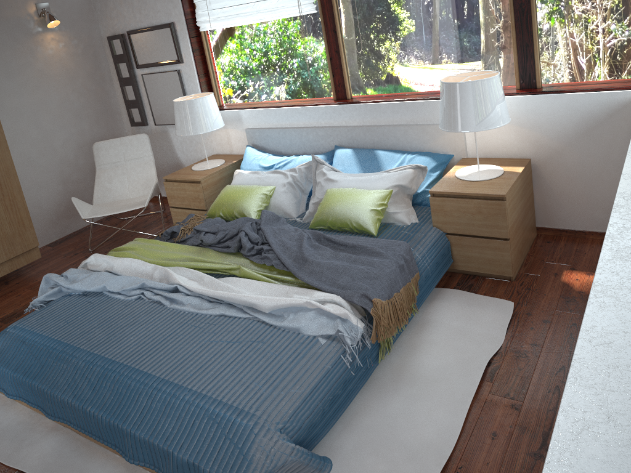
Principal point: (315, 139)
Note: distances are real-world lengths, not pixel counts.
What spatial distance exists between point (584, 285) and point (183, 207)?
9.60 feet

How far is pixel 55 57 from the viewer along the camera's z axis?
4.88 metres

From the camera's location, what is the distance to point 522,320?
261cm

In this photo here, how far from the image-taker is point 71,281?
304 centimetres

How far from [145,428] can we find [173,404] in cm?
13

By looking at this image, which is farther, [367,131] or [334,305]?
[367,131]

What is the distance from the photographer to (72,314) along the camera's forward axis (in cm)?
281

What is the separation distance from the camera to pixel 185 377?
213 centimetres

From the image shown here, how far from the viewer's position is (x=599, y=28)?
3.05 meters

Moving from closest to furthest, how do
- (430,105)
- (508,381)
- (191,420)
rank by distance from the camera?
(191,420) → (508,381) → (430,105)

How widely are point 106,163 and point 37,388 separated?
105 inches

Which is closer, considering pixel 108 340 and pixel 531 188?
pixel 108 340

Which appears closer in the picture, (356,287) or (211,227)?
(356,287)

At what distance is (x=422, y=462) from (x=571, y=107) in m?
2.12

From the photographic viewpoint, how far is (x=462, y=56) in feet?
11.6

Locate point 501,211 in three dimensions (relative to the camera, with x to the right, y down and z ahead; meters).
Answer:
(0.99, 0.39, 2.86)

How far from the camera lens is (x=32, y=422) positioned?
98.0 inches

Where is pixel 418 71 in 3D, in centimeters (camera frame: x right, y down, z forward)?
(71, -47, 372)

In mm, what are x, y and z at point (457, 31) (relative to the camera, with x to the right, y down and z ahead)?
(923, -698, 3495)

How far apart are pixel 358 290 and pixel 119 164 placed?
3.21 m

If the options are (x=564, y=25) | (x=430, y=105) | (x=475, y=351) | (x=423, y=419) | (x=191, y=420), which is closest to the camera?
(x=191, y=420)

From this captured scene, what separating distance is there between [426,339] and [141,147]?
3229mm

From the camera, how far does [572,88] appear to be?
10.3 feet
